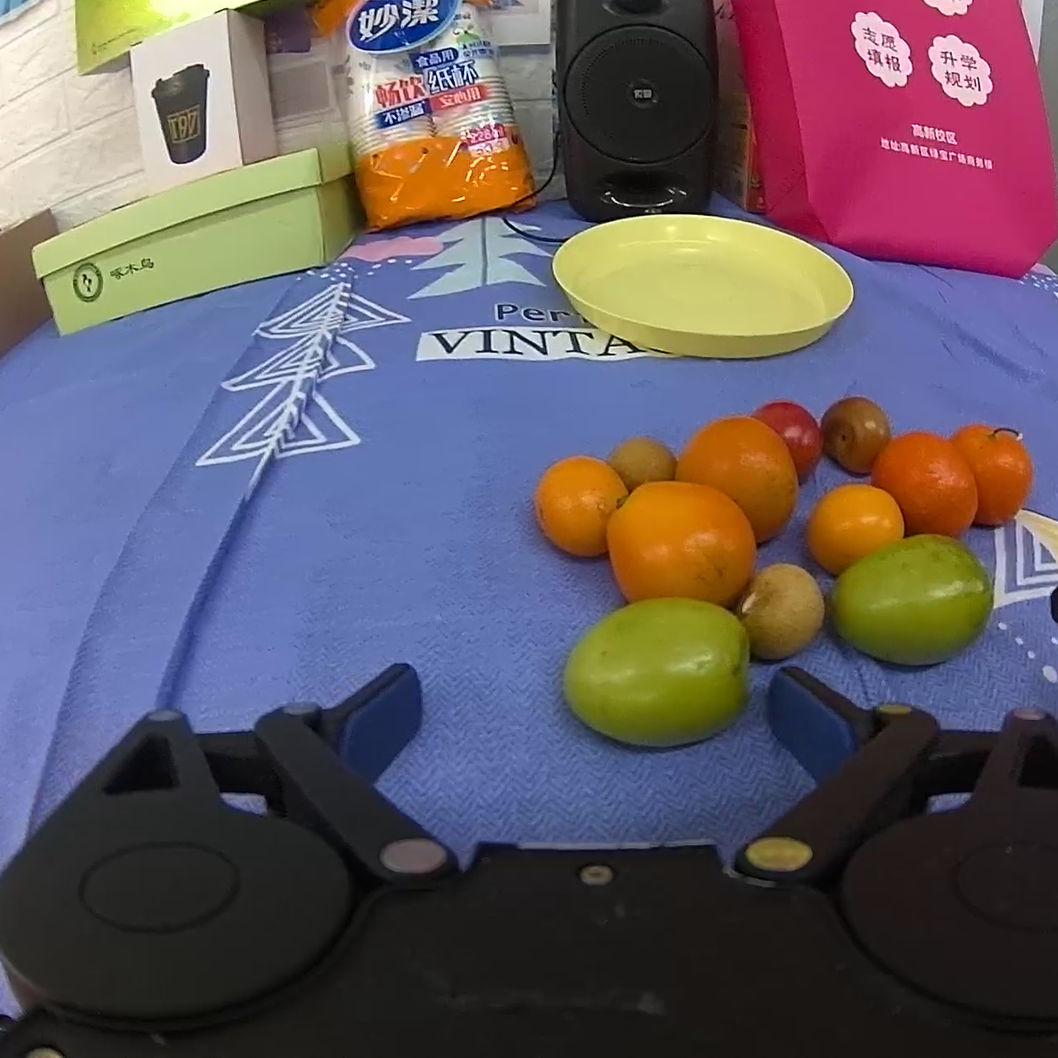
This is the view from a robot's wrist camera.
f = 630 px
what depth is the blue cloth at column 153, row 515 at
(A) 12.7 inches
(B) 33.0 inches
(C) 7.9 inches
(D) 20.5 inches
(C)
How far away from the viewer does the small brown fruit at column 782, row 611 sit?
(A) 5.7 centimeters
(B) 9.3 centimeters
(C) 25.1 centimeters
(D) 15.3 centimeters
(D)
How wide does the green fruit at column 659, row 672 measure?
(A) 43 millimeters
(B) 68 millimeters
(A)
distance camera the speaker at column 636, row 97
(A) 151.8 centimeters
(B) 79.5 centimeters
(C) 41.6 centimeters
(C)
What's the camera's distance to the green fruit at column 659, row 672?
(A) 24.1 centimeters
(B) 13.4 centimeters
(B)
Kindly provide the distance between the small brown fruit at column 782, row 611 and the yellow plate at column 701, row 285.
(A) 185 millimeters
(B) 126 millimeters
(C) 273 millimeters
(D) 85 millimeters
(C)
